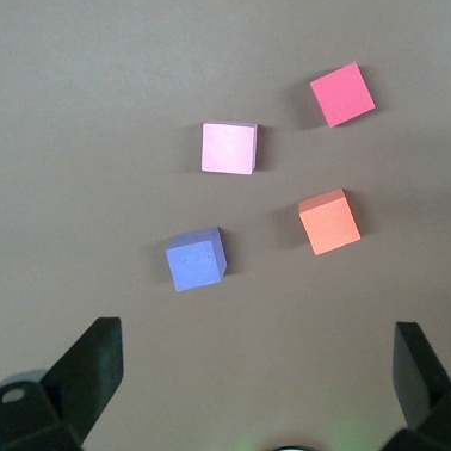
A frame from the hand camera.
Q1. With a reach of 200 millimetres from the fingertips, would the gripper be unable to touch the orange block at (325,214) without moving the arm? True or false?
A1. True

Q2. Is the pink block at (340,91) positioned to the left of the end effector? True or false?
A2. False

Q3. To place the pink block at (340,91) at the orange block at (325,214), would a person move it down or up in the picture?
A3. Down

